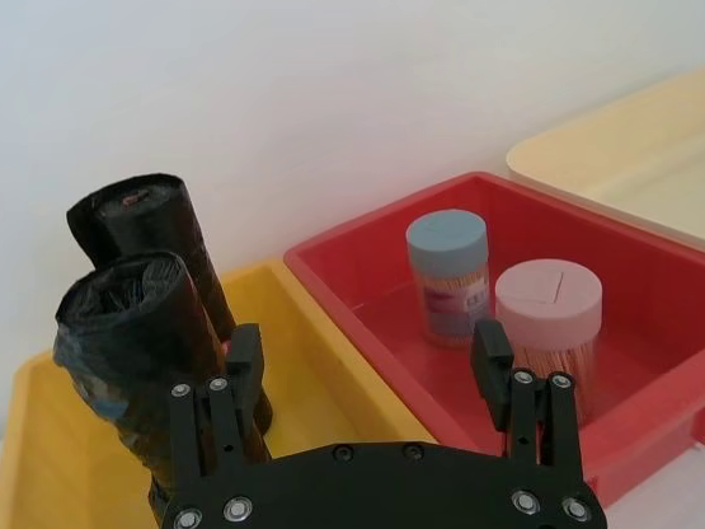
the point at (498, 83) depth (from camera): 45 cm.
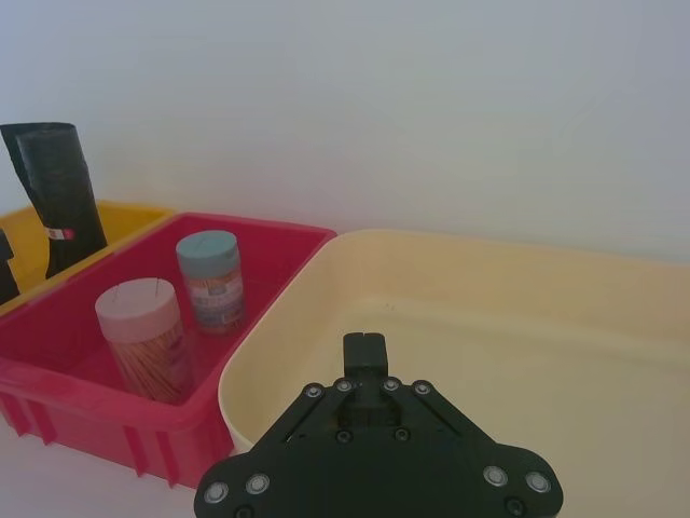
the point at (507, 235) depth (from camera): 40 cm.
